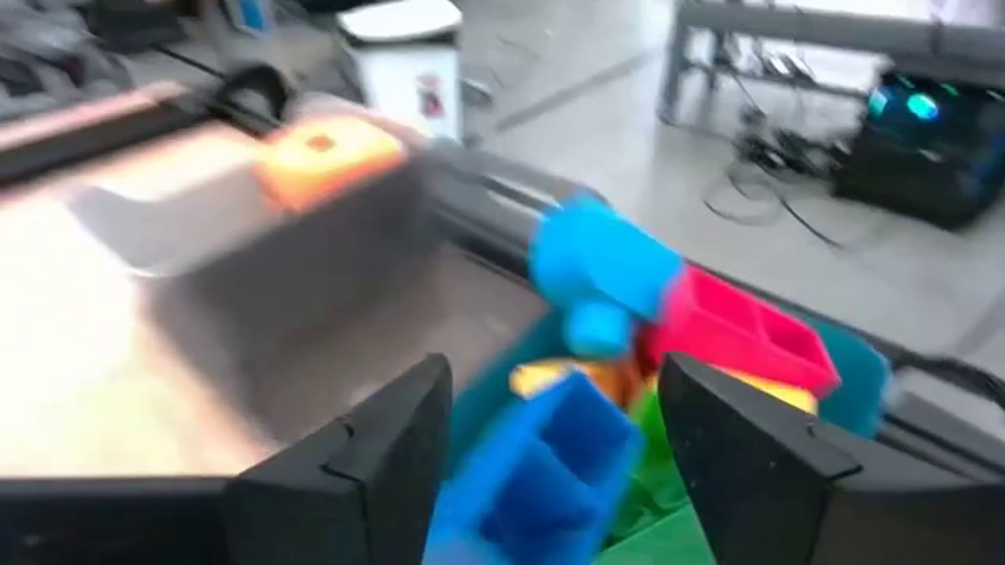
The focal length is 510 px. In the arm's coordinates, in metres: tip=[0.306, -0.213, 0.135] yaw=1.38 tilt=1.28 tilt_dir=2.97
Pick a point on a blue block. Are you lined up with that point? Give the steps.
Blue block: at (528, 501)
Going straight down, the gripper lands at: (554, 466)
Offset right in the picture ≈ -0.007 m
Offset up in the picture ≈ -0.005 m
Picture right, in the arm's axes = (cos(yaw), sin(yaw)) = (cos(1.38), sin(1.38)) = (0.190, 0.982)
Picture up, in the arm's axes = (-sin(yaw), cos(yaw)) = (-0.982, 0.190)
Move = offset right · picture right + offset up · picture up = -0.007 · (0.190, 0.982) + (-0.005) · (-0.982, 0.190) = (0.004, -0.008) m
Goal = tip + move = (0.306, -0.213) + (0.004, -0.008) = (0.310, -0.221) m
Distance to move = √(0.004² + (-0.008)²) = 0.009 m
Lined up (within 0.02 m)? 0.009 < 0.02, so yes
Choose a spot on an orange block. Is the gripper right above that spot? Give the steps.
Orange block: at (330, 151)
Going straight down, the gripper lands at: (554, 466)
Offset right in the picture ≈ -0.122 m
Offset up in the picture ≈ 0.227 m
Picture right, in the arm's axes = (cos(yaw), sin(yaw)) = (cos(1.38), sin(1.38)) = (0.190, 0.982)
Picture up, in the arm's axes = (-sin(yaw), cos(yaw)) = (-0.982, 0.190)
Move = offset right · picture right + offset up · picture up = -0.122 · (0.190, 0.982) + 0.227 · (-0.982, 0.190) = (-0.246, -0.077) m
Goal = tip + move = (0.306, -0.213) + (-0.246, -0.077) = (0.060, -0.290) m
Distance to move = √((-0.246)² + (-0.077)²) = 0.258 m
Lined up (within 0.02 m)? 0.258 ≥ 0.02, so no
